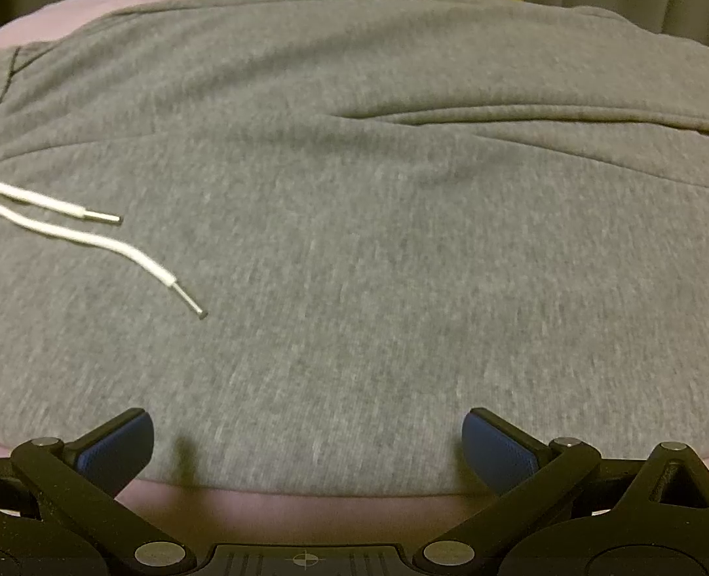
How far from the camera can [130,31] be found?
0.42 m

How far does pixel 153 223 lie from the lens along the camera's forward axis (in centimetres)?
25.5

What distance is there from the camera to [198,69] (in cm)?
37.0

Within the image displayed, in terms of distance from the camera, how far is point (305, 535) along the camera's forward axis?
159mm

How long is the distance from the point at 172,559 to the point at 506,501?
0.06 meters

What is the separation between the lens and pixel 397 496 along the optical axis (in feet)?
0.56

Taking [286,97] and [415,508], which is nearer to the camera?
[415,508]

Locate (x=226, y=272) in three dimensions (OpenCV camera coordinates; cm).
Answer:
(-6.2, -0.8, 23.3)

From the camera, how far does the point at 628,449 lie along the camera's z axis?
0.554ft

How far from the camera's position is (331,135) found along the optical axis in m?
0.29

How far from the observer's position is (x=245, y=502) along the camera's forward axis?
0.17 m

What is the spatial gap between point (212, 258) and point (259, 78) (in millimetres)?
193

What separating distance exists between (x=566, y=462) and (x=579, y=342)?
0.12 m

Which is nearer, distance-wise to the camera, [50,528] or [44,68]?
[50,528]

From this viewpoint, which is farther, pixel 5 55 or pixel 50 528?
pixel 5 55

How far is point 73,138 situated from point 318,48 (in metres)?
0.22

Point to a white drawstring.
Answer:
(39,226)

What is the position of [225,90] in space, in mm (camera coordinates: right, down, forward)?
(-98, -155, 350)
